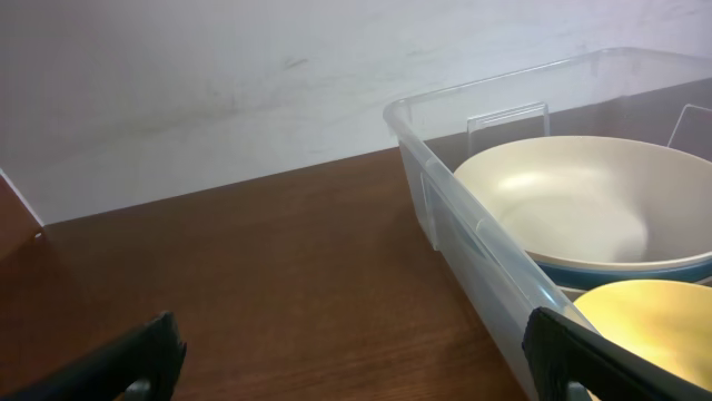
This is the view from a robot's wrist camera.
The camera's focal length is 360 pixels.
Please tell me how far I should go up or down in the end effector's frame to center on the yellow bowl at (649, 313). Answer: Down: 3.1 in
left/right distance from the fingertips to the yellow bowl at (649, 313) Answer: Right: 6.8 in
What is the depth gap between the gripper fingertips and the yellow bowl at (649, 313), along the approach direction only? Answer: 3.5 in
